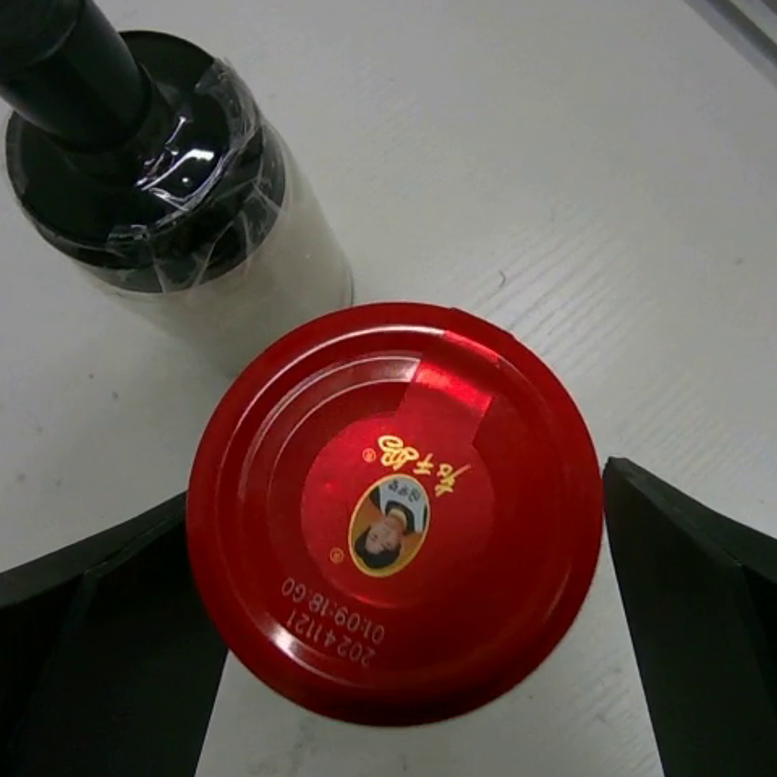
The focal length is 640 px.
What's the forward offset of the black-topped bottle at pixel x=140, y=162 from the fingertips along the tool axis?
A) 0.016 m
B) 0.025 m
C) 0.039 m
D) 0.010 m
C
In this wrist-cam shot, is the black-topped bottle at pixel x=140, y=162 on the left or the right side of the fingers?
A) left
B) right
A
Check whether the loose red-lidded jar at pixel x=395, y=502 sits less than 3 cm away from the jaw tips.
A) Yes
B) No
B
